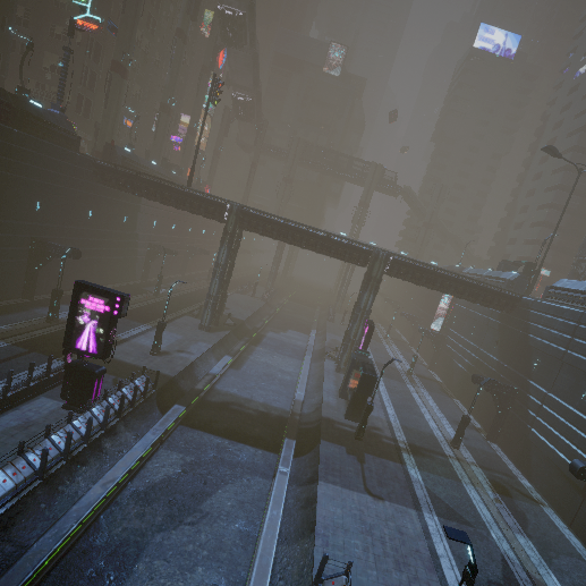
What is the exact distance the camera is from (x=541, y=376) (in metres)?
25.1

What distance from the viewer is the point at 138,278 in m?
47.5

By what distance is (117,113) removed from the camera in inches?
1642

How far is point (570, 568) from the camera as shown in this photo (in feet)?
50.3

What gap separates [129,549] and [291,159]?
7319 cm

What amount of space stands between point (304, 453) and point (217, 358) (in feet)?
43.9

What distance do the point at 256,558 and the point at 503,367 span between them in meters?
26.4

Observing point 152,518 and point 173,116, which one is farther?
point 173,116

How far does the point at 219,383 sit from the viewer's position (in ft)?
88.9

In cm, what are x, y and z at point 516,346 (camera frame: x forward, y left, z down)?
(2945, -1913, 461)

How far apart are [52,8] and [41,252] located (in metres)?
30.3

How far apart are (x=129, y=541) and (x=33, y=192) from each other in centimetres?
2610

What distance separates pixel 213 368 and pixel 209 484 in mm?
11764

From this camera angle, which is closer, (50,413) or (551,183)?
(50,413)

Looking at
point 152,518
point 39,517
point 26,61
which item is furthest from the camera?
point 26,61

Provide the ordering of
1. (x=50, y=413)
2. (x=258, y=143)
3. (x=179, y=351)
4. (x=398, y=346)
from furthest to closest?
(x=258, y=143)
(x=398, y=346)
(x=179, y=351)
(x=50, y=413)

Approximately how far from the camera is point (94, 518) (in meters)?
13.1

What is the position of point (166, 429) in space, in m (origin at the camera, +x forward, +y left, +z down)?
(18.57, 6.41, 7.00)

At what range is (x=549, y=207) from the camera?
190 ft

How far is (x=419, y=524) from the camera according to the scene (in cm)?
1574

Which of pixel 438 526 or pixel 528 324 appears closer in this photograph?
pixel 438 526

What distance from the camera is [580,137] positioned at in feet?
181

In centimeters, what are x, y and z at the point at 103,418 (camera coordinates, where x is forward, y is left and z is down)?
(1648, 838, 567)
